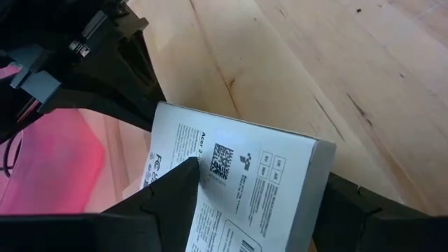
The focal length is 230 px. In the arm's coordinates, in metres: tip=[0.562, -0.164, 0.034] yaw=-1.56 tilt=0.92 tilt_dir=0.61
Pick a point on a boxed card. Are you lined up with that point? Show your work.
Boxed card: at (238, 189)
Where the gripper would land if lowered vertically: (246, 168)
Error right in the image ≈ 0.005 m (as if seen from straight overhead; perspective puts the point's pixel left of the landing spot)
Error up in the image ≈ -0.012 m
Image right, in the arm's axes = (cos(yaw), sin(yaw)) = (cos(-1.56), sin(-1.56)) = (0.011, -1.000)
Image up, in the arm's axes = (-sin(yaw), cos(yaw)) = (1.000, 0.011)
Move = error right × image right + error up × image up = 0.005 × (0.011, -1.000) + (-0.012) × (1.000, 0.011) = (-0.012, -0.005) m
Target = tip + move = (0.562, -0.164) + (-0.012, -0.005) = (0.550, -0.169) m
Length of the move = √((-0.012)² + (-0.005)²) = 0.013 m
Lined up (within 0.02 m)? 0.013 < 0.02, so yes
